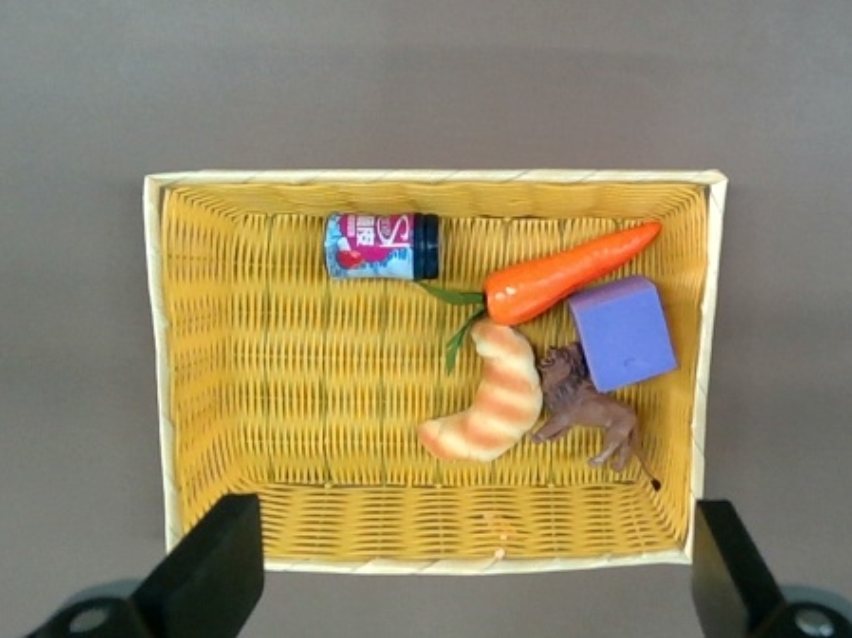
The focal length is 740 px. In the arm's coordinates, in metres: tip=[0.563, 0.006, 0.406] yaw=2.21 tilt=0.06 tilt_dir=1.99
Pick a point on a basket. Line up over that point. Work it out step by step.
Basket: at (298, 376)
Going straight down, the gripper lands at: (486, 259)
Gap right in the picture ≈ -0.147 m
Gap up in the picture ≈ -0.089 m
Picture right, in the arm's axes = (cos(yaw), sin(yaw)) = (cos(2.21), sin(2.21)) = (-0.597, 0.803)
Picture up, in the arm's axes = (-sin(yaw), cos(yaw)) = (-0.803, -0.597)
Move = gap right * picture right + gap up * picture up = -0.147 * (-0.597, 0.803) + (-0.089) * (-0.803, -0.597) = (0.159, -0.065) m
Target = tip + move = (0.563, 0.006) + (0.159, -0.065) = (0.722, -0.059) m
Length of the move = sqrt(0.159^2 + (-0.065)^2) = 0.172 m
Already lined up (within 0.02 m)? 0.172 >= 0.02, so no
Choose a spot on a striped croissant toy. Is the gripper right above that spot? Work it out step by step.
Striped croissant toy: at (505, 407)
Going straight down, the gripper lands at: (486, 259)
Gap right in the picture ≈ 0.012 m
Gap up in the picture ≈ -0.105 m
Picture right, in the arm's axes = (cos(yaw), sin(yaw)) = (cos(2.21), sin(2.21)) = (-0.597, 0.803)
Picture up, in the arm's axes = (-sin(yaw), cos(yaw)) = (-0.803, -0.597)
Move = gap right * picture right + gap up * picture up = 0.012 * (-0.597, 0.803) + (-0.105) * (-0.803, -0.597) = (0.077, 0.072) m
Target = tip + move = (0.563, 0.006) + (0.077, 0.072) = (0.640, 0.078) m
Length of the move = sqrt(0.077^2 + 0.072^2) = 0.105 m
Lined up (within 0.02 m)? 0.105 >= 0.02, so no
